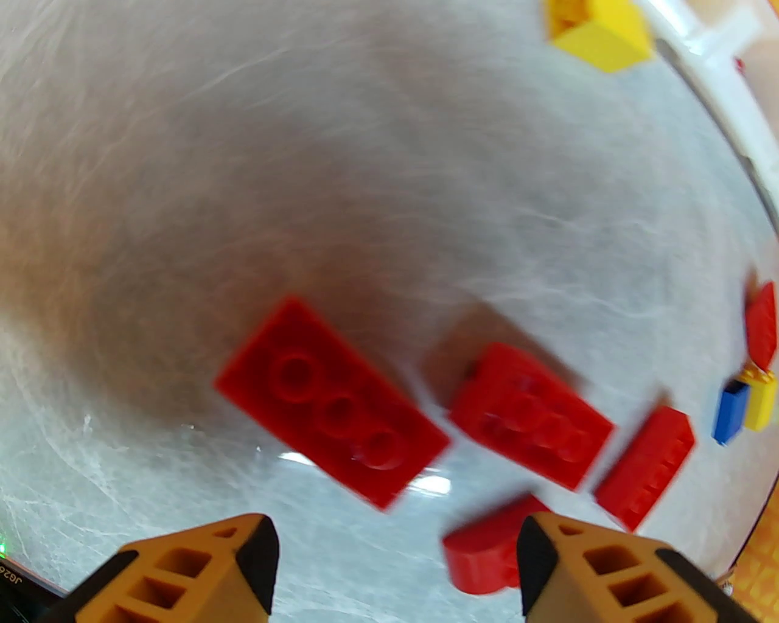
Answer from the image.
> the red lego near (299, 379), width
1: 3.0 cm
2: 5.1 cm
1
> Give the depth of the yellow lego near (607, 33) relative to the camera.
1: 6.2 cm
2: 10.8 cm
2
> Please give distance of the yellow lego near (607, 33) from the red lego near (299, 379).
1: 2.8 cm
2: 17.1 cm
3: 5.1 cm
4: 9.3 cm
2
